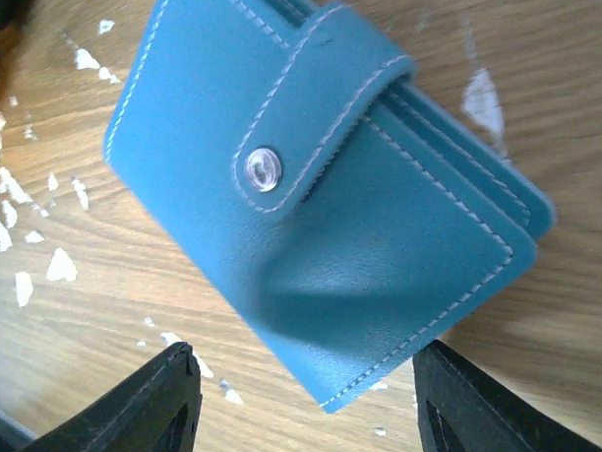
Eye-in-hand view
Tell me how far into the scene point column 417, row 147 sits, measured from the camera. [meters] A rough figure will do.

about 0.07 meters

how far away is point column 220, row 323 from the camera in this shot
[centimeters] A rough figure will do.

about 15 centimeters

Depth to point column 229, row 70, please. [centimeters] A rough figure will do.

about 9 centimeters

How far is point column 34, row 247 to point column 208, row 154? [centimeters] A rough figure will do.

about 18 centimeters

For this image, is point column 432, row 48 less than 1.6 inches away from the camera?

no

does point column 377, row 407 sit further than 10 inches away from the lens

no

